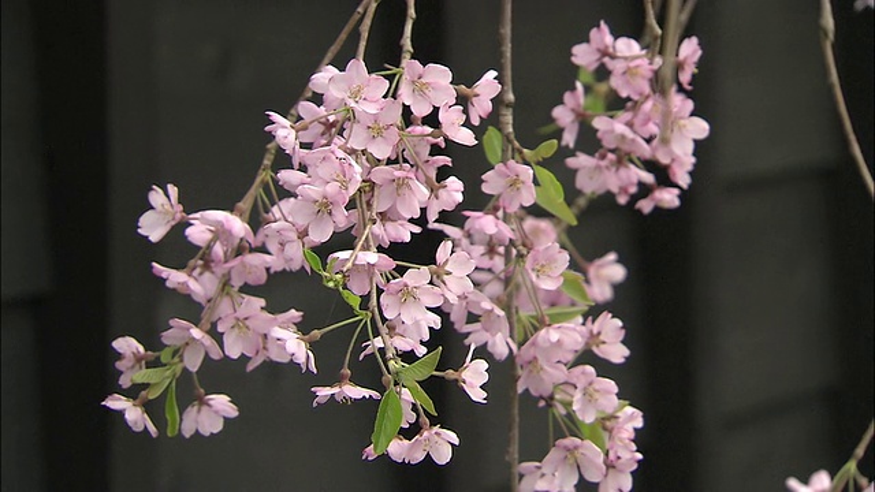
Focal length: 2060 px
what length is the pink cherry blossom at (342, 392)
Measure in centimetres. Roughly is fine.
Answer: 3cm
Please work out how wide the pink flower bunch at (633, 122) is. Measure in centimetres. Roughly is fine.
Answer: 8cm
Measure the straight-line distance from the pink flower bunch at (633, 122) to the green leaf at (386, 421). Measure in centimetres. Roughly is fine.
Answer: 28cm
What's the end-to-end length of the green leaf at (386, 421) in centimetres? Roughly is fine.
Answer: 3cm
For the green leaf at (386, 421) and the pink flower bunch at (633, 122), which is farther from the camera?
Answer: the pink flower bunch
